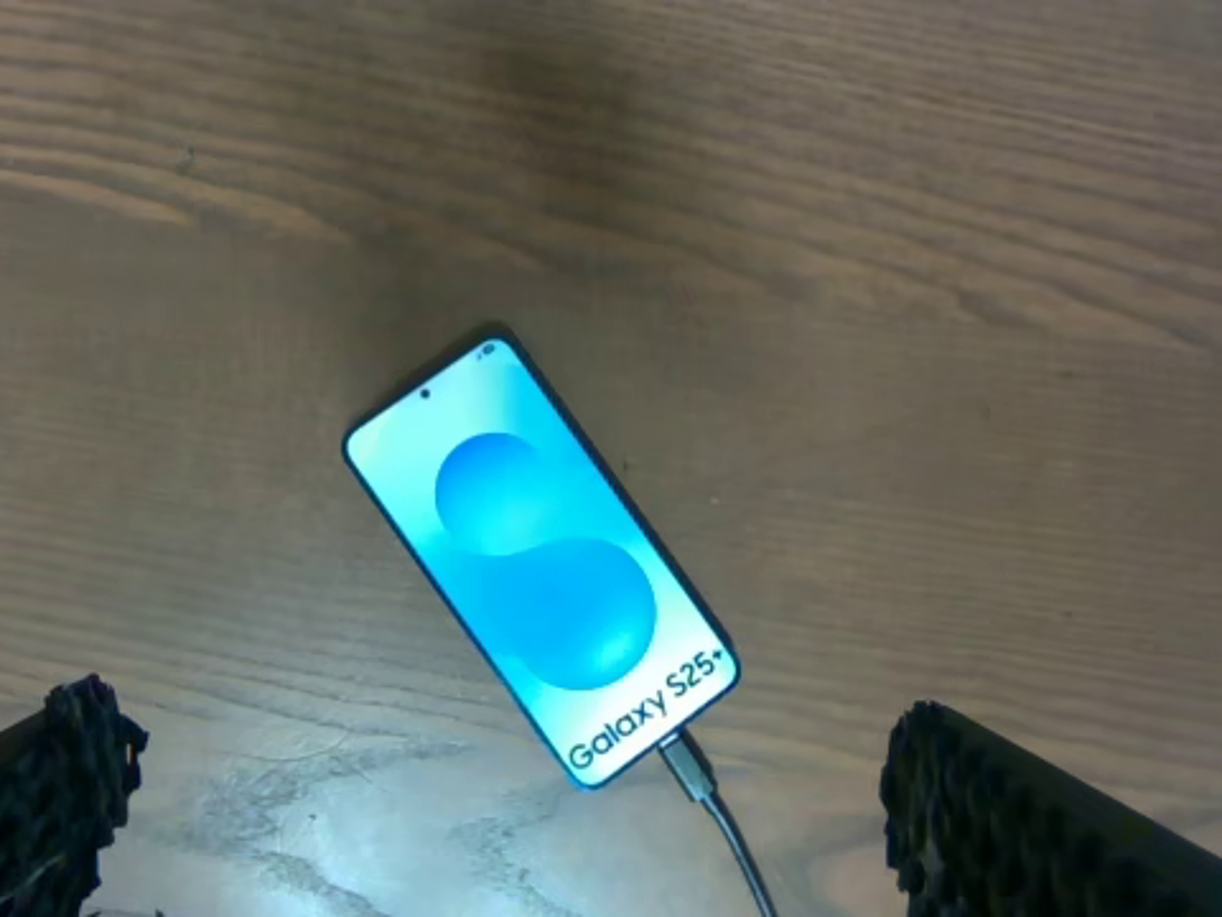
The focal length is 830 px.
the phone width across (centimetres)	7.4
the phone size along longest axis (centimetres)	16.1
